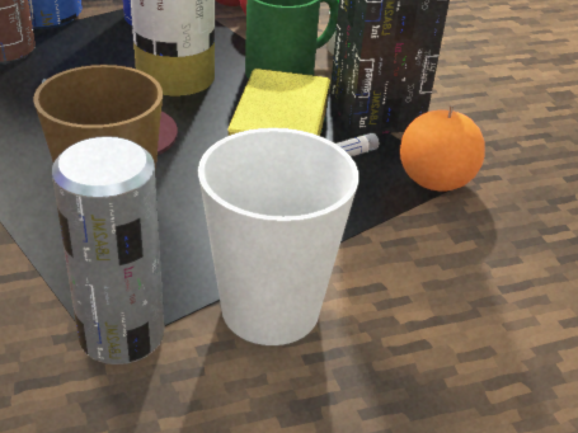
- what is distance of the spot at pixel (144,4) to the camera
Use inches.
= 26.9
- Please verify whether the lens is less than 50 inches from the mug @ (286,27). True or false?
= True.
- Give an estimate of the distance between the can @ (111,246) and the mug @ (286,27). Use inches.
= 14.5
- Say whether the can @ (111,246) sits closer to the lens than the spot at pixel (574,267) does. True or false?
= True.
- What's the as-the-crow-flies distance from the spot at pixel (215,219) to the cup @ (275,250)? Use inches.
= 1.5
- Need depth of the cup @ (275,250) from the camera. Use inches.
= 16.9
- Can you estimate how far the spot at pixel (122,104) is from the spot at pixel (295,123)? Use inches.
= 5.8
